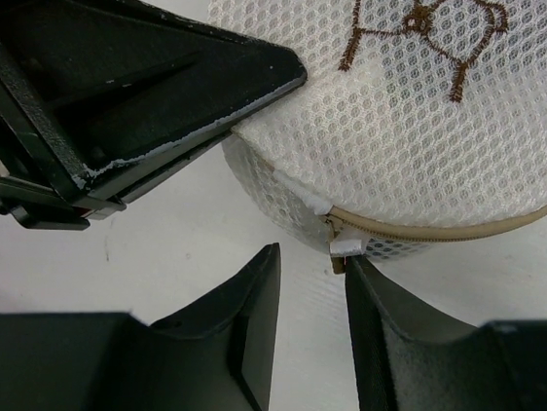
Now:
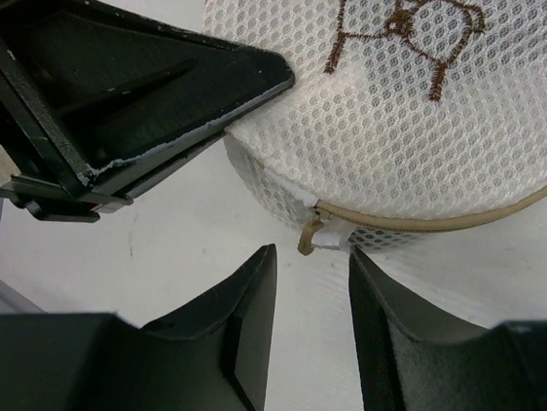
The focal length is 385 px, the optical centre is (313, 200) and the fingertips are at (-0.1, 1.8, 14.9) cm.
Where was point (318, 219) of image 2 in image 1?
[329, 227]
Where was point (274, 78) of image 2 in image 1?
[287, 74]
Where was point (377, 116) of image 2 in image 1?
[395, 117]
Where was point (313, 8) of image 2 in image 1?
[327, 1]
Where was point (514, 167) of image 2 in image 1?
[536, 172]
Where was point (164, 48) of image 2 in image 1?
[168, 38]
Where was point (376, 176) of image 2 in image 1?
[393, 181]
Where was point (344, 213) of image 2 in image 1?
[359, 221]
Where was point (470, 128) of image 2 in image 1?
[492, 130]
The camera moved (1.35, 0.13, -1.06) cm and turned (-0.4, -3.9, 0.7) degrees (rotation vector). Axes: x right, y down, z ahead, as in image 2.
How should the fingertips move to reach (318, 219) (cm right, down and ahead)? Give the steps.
Match in image 1: (329, 227)
Lens distortion: small
Corrected for the turn = (329, 227) rotated by (0.4, 3.9, -0.7) degrees = (356, 224)
Parallax in x = 356 − 318 = 38 px
Pixels from centre = 356 − 313 = 43 px
Depth = (focal length × move right − pixels from centre × move ahead) ÷ parallax = (385 × 1.35 − 43 × (-1.06)) ÷ 38 = (519.75 − (-45.58)) ÷ 38 = 565.33 ÷ 38 = 14.9 cm
Right of the camera = (x − centre x) × depth ÷ focal length = (318 − 313) × 14.9 ÷ 385 = 0.2 cm
Down from the camera = (y − centre y) × depth ÷ focal length = (219 − 200) × 14.9 ÷ 385 = 0.7 cm
From the fingertips = (right, down, depth) − fingertips = (0.2, 0.7, 14.9) − (-0.1, 1.8, 14.9) = (0.3, -1.1, 0.0) cm
Is that point where the fingertips would close? maybe
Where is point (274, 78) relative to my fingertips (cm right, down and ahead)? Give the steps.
Match in image 1: (287, 74)
Lens distortion: small
Corrected for the turn = (287, 74) rotated by (0.4, 3.9, -0.7) degrees = (312, 71)
Parallax in x = 312 − 274 = 38 px
Pixels from centre = 312 − 313 = -1 px
Depth = (focal length × move right − pixels from centre × move ahead) ÷ parallax = (385 × 1.35 − (-1) × (-1.06)) ÷ 38 = (519.75 − 1.06) ÷ 38 = 518.69 ÷ 38 = 13.6 cm
Right of the camera = (x − centre x) × depth ÷ focal length = (274 − 313) × 13.6 ÷ 385 = -1.4 cm
Down from the camera = (y − centre y) × depth ÷ focal length = (78 − 200) × 13.6 ÷ 385 = -4.3 cm
From the fingertips = (right, down, depth) − fingertips = (-1.4, -4.3, 13.6) − (-0.1, 1.8, 14.9) = (-1.3, -6.1, -1.3) cm
Is that point where the fingertips would close? no
